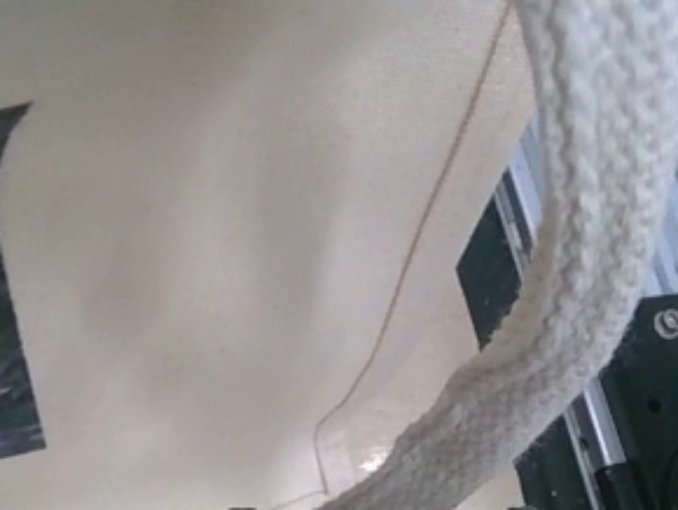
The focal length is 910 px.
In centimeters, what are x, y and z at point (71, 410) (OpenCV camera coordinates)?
(-6.5, 3.8, 22.5)

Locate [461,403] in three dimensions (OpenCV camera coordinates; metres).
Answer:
(0.015, 0.018, 0.109)

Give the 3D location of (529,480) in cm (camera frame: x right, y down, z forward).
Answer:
(7.7, 9.1, 35.5)

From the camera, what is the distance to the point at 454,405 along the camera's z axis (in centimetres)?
11.0

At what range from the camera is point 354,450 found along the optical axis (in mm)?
337

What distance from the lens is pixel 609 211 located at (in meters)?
0.090

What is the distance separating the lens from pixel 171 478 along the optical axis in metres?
0.280

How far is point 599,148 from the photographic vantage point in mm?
86

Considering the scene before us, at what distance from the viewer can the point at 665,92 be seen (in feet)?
0.276

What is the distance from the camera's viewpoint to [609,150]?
8.6 cm

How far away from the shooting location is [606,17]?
0.079 metres

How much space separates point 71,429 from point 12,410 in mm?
23

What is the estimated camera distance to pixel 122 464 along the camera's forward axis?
0.261m
